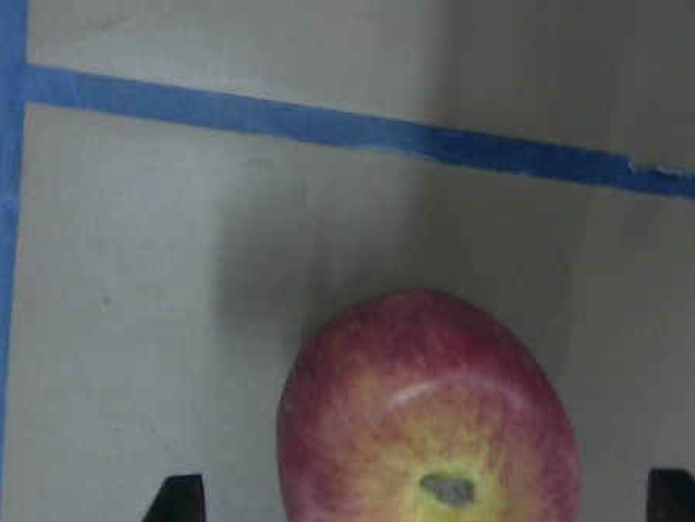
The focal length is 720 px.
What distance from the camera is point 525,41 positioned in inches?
7.82

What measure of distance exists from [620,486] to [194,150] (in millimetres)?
170

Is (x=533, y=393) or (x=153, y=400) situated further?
(x=153, y=400)

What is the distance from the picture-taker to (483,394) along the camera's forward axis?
16.1 centimetres

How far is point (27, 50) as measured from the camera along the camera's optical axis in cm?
19.4

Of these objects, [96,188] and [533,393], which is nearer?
[533,393]

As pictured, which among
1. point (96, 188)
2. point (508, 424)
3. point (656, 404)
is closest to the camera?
point (508, 424)

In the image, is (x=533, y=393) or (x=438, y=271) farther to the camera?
(x=438, y=271)

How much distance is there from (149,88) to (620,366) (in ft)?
0.534

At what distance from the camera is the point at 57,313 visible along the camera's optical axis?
8.37 inches

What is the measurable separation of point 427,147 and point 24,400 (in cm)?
14.0

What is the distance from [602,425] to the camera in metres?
0.229

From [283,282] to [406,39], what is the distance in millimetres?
77

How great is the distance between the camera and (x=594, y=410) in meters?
0.228

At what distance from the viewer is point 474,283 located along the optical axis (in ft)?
0.708

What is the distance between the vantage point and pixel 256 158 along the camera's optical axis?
204mm

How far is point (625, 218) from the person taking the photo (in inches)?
8.37

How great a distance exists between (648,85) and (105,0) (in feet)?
0.499

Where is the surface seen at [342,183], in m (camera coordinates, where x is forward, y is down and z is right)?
(0.207, -0.022, -0.001)

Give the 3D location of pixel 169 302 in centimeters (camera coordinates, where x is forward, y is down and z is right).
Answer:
(21.3, 1.2, -5.2)

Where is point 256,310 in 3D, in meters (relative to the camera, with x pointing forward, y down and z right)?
(0.215, 0.014, -0.027)

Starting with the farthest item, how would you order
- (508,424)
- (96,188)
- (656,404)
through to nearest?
1. (656,404)
2. (96,188)
3. (508,424)

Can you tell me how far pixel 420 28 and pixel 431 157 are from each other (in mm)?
36
